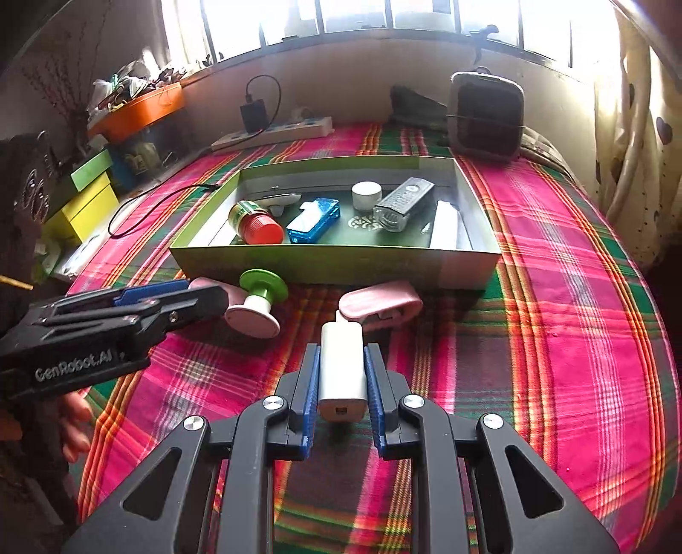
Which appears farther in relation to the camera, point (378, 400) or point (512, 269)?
point (512, 269)

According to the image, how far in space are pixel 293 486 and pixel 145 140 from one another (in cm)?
68.3

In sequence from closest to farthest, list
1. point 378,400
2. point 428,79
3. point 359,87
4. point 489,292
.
1. point 378,400
2. point 489,292
3. point 428,79
4. point 359,87

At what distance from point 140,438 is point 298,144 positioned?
46.3cm

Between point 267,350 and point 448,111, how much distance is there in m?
0.38

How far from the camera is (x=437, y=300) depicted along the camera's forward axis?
16.2 centimetres

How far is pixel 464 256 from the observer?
0.14 metres

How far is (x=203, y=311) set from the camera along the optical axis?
12.2 centimetres

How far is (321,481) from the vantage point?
10.0 centimetres

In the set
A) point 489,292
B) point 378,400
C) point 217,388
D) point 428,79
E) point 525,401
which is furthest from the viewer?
point 428,79

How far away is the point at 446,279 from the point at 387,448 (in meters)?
0.12

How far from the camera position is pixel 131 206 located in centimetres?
38.2

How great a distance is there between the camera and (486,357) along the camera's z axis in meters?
0.13

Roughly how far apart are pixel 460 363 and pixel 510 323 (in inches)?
1.83

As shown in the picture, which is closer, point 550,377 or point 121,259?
point 550,377

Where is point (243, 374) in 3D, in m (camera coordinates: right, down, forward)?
(-0.057, 0.053, 0.143)

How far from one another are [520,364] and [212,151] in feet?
2.15

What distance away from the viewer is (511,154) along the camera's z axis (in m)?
0.28

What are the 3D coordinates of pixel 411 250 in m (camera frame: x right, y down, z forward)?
(0.041, -0.020, 0.145)

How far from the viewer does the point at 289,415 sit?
0.07m

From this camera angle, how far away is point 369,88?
42.3 centimetres

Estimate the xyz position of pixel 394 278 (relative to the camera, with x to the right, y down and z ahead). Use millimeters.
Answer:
(35, -5, 165)

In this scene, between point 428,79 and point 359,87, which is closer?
point 428,79
